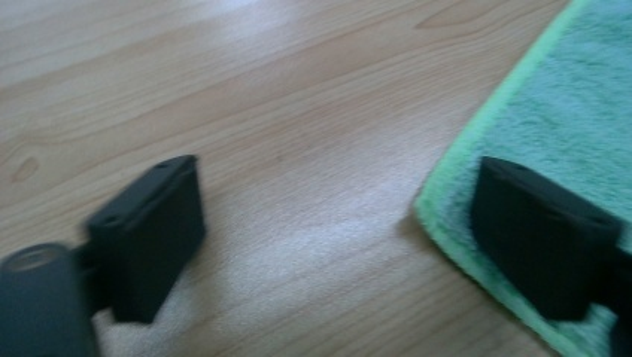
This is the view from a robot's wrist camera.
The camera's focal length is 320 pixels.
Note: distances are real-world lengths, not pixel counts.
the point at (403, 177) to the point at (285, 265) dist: 4.8cm
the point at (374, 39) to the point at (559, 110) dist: 7.4cm
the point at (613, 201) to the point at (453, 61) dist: 7.2cm
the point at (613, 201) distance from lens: 9.5cm
